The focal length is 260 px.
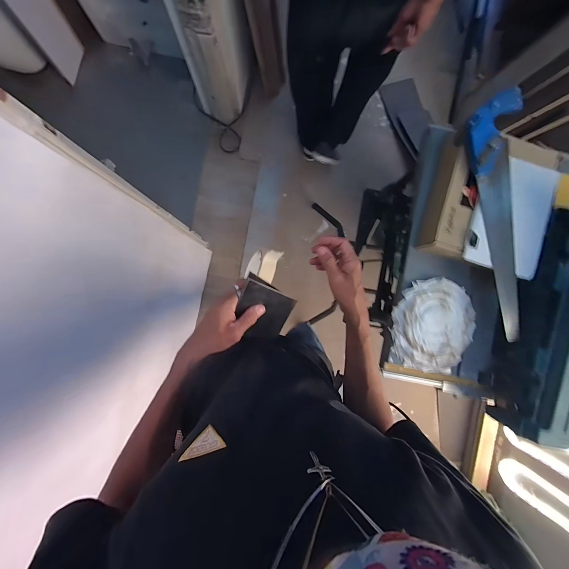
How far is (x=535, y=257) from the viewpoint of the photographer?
0.537m

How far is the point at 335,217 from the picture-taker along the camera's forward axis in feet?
4.678

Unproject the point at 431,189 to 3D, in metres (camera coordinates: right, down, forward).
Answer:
(0.337, -0.218, 0.594)

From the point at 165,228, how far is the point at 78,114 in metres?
1.423

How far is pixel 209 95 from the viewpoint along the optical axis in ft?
4.273

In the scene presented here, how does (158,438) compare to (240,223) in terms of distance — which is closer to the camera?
(158,438)

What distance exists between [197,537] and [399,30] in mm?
1110

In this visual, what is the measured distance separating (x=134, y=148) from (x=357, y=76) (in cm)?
123.8

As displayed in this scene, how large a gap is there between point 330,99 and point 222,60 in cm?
51.7

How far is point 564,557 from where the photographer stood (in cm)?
108.4

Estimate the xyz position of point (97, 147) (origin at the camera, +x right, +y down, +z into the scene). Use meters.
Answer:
(-1.054, -0.773, 1.468)

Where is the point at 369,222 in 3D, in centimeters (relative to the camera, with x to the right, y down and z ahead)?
(30.3, -22.2, 92.9)

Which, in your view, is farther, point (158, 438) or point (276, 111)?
point (276, 111)

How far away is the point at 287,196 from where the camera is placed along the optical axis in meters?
1.489

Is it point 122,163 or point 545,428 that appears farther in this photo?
point 122,163

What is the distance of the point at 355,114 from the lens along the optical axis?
3.737ft

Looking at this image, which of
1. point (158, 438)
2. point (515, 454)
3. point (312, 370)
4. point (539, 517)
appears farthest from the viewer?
point (515, 454)

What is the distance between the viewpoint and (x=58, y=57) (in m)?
1.390

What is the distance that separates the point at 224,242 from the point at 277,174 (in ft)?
1.602

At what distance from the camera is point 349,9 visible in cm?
69.3

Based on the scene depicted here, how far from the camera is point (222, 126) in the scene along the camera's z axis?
1.495 metres

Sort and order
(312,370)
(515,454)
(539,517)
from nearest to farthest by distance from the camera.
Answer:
(312,370)
(539,517)
(515,454)

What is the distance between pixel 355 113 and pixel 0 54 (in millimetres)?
1889
